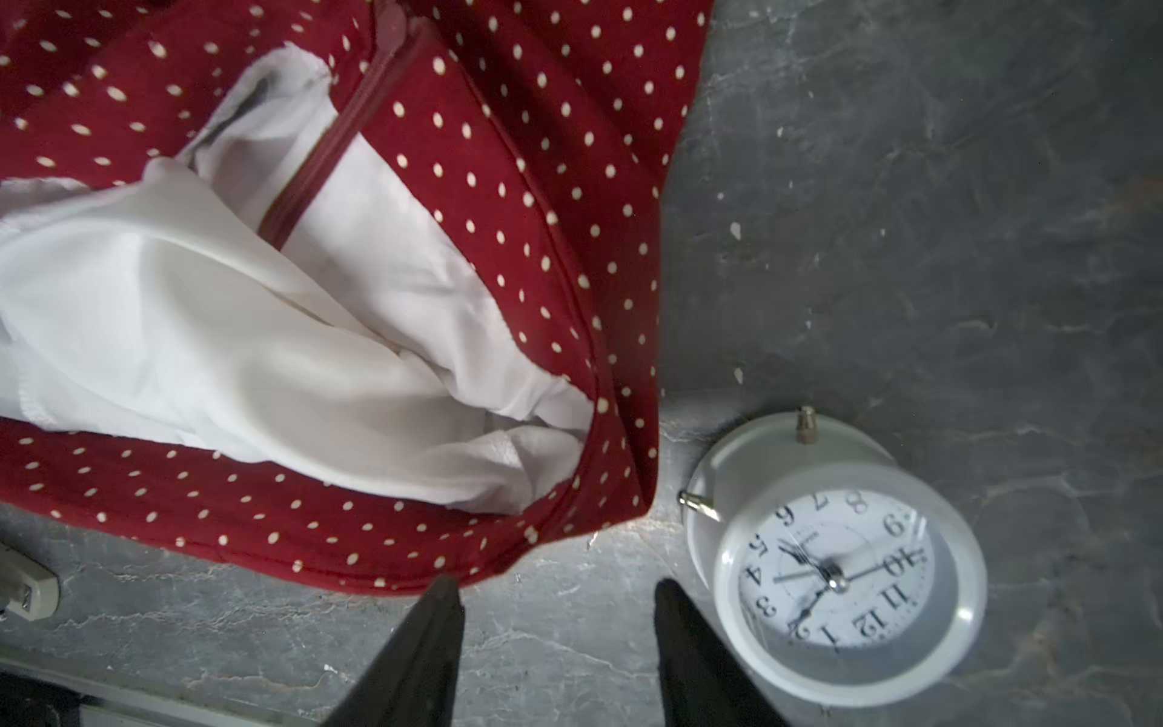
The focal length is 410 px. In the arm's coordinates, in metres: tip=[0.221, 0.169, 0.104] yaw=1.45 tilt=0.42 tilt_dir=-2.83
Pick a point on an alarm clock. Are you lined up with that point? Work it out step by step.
Alarm clock: pixel (842, 561)
Where the gripper would land: (602, 461)
Gap right in the picture ~ 0.087 m
Gap up in the picture ~ -0.017 m
Picture right, in the arm's axes = (cos(yaw), sin(yaw)) = (cos(1.45), sin(1.45)) = (0.121, 0.993)
Picture up, in the arm's axes = (-sin(yaw), cos(yaw)) = (-0.993, 0.121)
Move = gap right * picture right + gap up * picture up = 0.087 * (0.121, 0.993) + (-0.017) * (-0.993, 0.121) = (0.027, 0.084) m
Goal = tip + move = (0.221, 0.169) + (0.027, 0.084) = (0.248, 0.253) m
Length of the move = sqrt(0.027**2 + 0.084**2) = 0.088 m
Lined up (within 0.02 m)? 0.088 >= 0.02, so no
